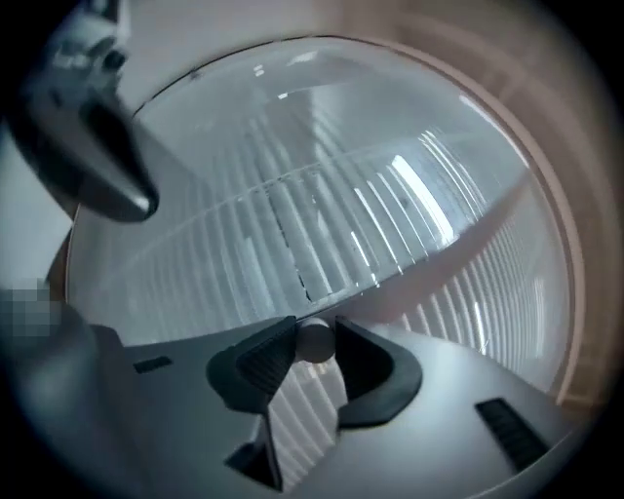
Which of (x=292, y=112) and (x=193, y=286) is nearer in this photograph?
(x=193, y=286)

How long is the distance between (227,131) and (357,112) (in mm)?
242

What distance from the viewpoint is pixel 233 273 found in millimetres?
145

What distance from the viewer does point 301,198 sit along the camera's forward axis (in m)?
0.16

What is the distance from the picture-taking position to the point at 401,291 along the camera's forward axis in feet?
0.39

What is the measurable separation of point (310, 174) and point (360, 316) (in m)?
0.17

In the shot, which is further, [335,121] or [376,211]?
[335,121]

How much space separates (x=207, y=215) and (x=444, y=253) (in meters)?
0.28

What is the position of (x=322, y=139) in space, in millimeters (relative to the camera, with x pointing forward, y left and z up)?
(187, -14, 157)

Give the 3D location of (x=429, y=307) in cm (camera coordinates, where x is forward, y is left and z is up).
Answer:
(11.8, -11.7, -6.1)

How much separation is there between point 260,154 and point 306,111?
5.17 inches

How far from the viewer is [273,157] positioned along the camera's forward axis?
0.597ft

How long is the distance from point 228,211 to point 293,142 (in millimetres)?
134

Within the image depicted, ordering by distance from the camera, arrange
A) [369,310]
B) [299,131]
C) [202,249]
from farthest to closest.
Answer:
1. [299,131]
2. [202,249]
3. [369,310]

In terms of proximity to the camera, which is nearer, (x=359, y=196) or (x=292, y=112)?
(x=359, y=196)

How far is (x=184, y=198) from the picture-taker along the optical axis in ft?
0.58

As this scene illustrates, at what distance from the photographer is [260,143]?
192 millimetres

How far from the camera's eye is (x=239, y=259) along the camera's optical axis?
0.483 ft

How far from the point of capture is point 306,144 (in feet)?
0.61

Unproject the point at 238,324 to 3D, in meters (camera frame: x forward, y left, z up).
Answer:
(0.129, 0.074, -0.078)

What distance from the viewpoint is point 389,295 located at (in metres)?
0.12

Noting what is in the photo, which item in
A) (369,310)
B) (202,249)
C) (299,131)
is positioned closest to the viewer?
(369,310)

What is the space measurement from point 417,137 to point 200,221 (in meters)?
0.36
